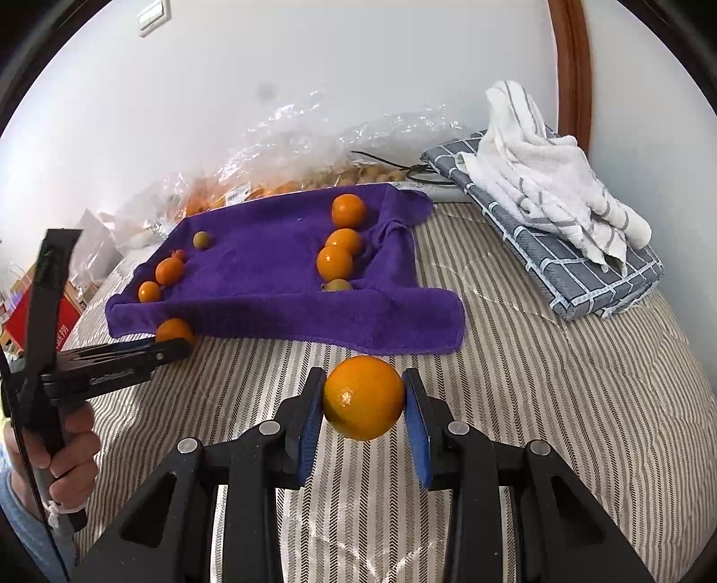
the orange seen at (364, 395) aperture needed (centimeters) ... 3.2
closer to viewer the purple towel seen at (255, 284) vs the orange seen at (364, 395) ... orange
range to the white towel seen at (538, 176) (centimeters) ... 21.1
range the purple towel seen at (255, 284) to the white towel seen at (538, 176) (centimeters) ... 30.6
